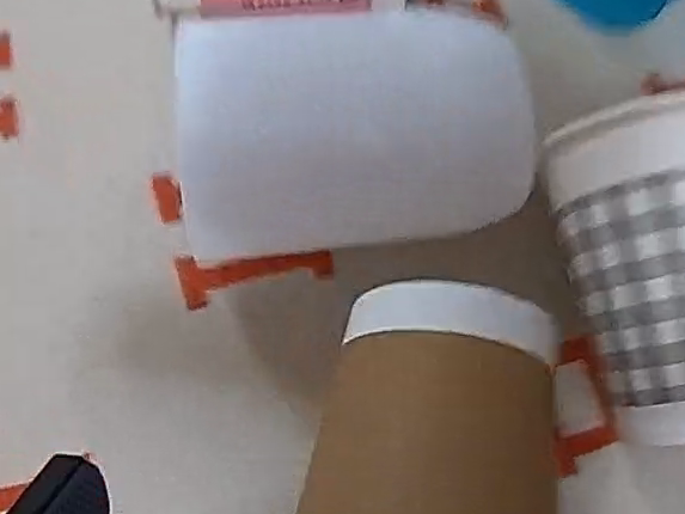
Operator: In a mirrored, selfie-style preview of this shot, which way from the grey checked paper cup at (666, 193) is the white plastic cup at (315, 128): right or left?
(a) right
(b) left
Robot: (a) right
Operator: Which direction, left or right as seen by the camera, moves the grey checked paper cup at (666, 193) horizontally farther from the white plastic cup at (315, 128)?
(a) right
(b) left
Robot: (a) right
